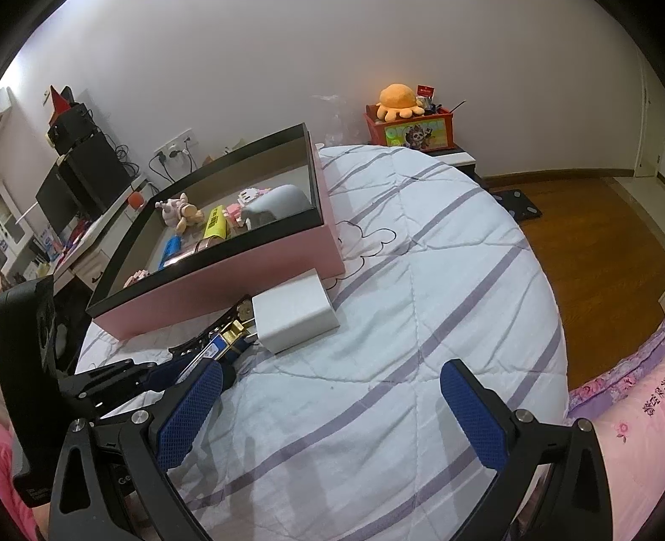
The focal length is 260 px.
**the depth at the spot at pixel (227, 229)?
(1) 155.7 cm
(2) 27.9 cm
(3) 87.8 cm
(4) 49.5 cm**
(2) 27.9 cm

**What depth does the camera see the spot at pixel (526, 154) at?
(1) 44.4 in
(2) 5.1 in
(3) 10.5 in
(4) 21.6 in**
(1) 44.4 in

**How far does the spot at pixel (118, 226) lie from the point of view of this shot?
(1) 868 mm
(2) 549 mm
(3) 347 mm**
(1) 868 mm

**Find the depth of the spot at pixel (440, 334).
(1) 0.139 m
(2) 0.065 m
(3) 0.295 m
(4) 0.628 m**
(1) 0.139 m

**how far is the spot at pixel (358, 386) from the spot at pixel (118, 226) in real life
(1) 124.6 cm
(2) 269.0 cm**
(1) 124.6 cm

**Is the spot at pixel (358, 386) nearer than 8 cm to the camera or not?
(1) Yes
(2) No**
(2) No

